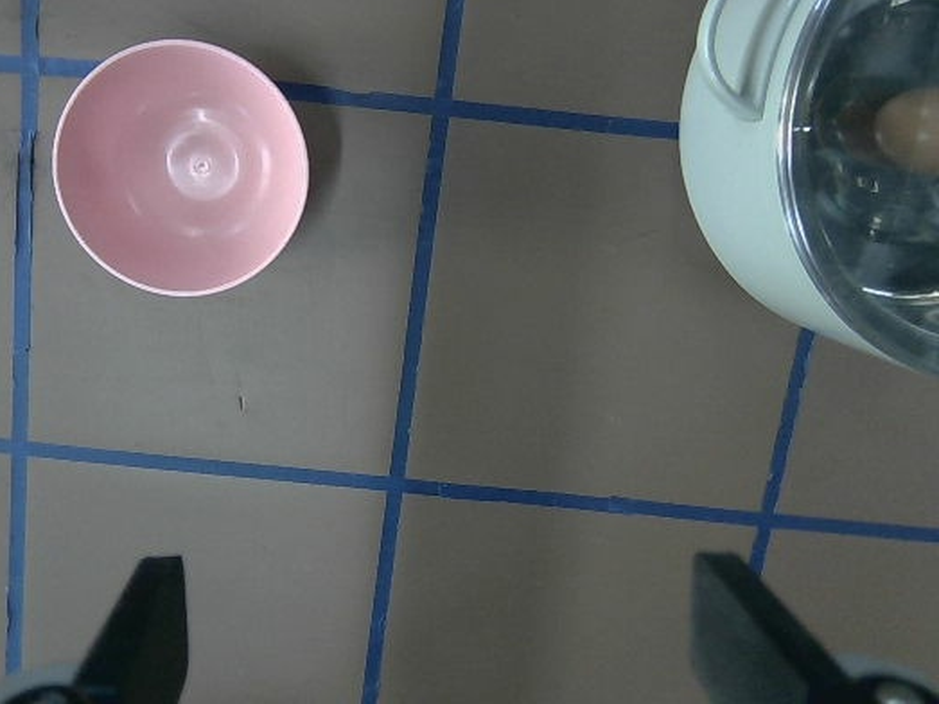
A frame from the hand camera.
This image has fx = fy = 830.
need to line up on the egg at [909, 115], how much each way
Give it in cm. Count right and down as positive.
[26.3, -11.1]
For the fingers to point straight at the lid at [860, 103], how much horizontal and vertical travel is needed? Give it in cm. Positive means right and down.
[24.4, -11.8]
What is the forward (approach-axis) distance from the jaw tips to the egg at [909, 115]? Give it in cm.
27.4
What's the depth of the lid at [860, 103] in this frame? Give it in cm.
43.3
